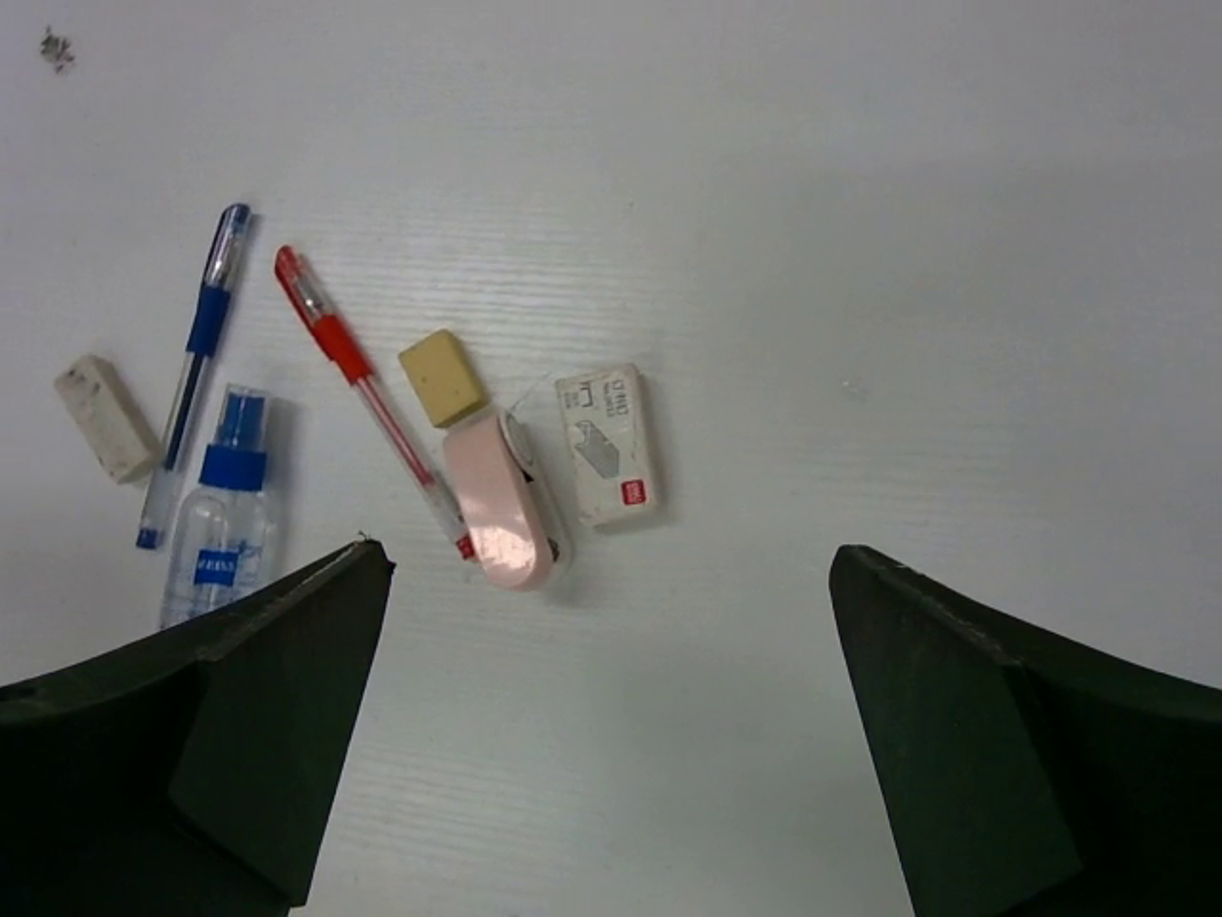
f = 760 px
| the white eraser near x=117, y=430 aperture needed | 2.3 centimetres. |
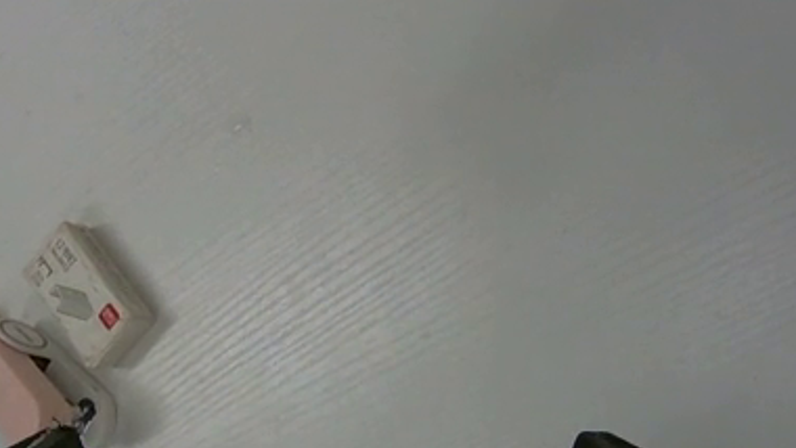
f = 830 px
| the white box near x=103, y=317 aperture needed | 3.1 centimetres. |
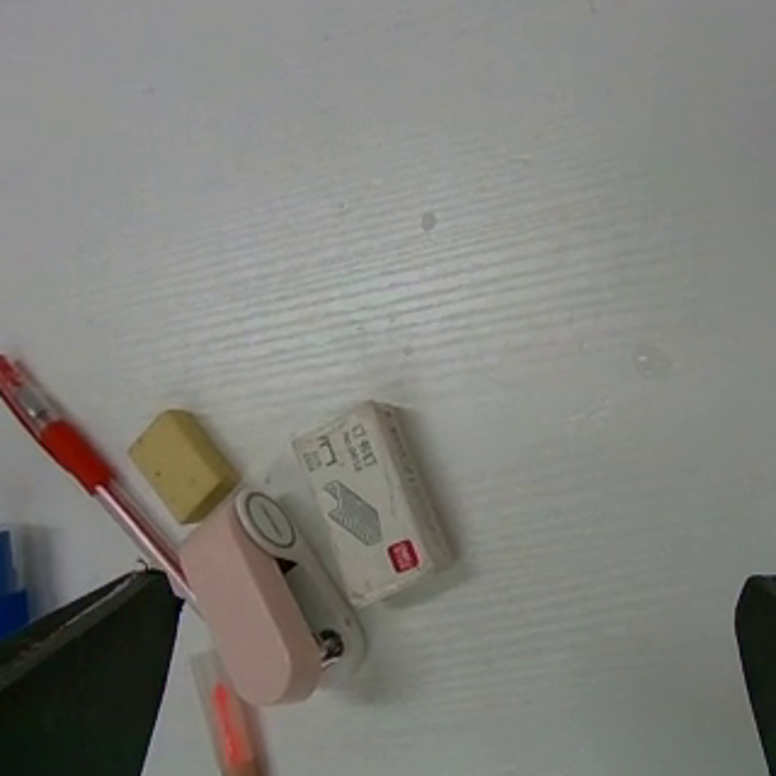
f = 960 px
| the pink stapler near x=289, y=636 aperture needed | 3.9 centimetres. |
